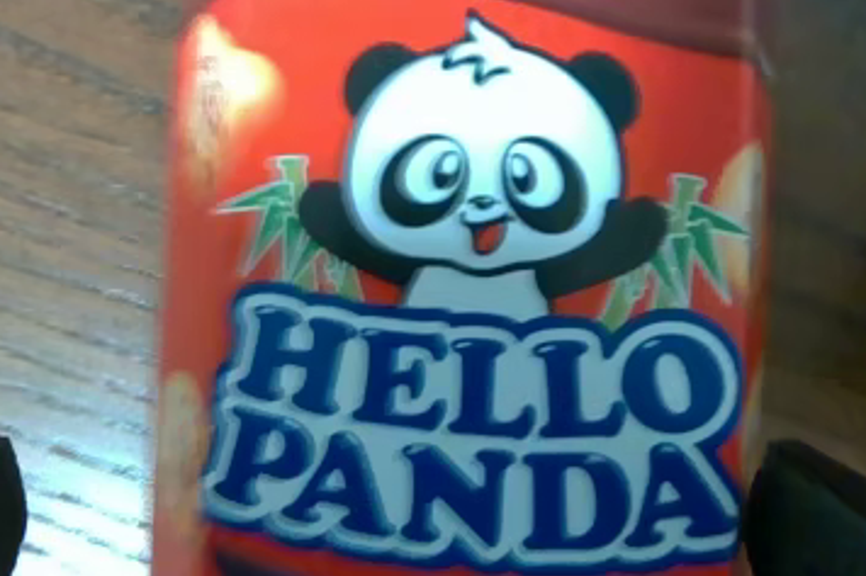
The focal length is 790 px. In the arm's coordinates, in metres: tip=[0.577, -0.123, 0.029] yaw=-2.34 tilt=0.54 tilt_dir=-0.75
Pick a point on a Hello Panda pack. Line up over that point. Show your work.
Hello Panda pack: pixel (465, 193)
Going straight down, the gripper lands at: (370, 481)
Offset right in the image ~ 0.010 m
Offset up in the image ~ 0.034 m
Image right, in the arm's axes = (cos(yaw), sin(yaw)) = (cos(-2.34), sin(-2.34)) = (-0.696, -0.718)
Image up, in the arm's axes = (-sin(yaw), cos(yaw)) = (0.718, -0.696)
Move = offset right * image right + offset up * image up = 0.010 * (-0.696, -0.718) + 0.034 * (0.718, -0.696) = (0.017, -0.031) m
Target = tip + move = (0.577, -0.123) + (0.017, -0.031) = (0.594, -0.154) m
Length of the move = sqrt(0.017**2 + (-0.031)**2) = 0.035 m
Lined up to begin with (within 0.02 m)? 0.035 >= 0.02, so no
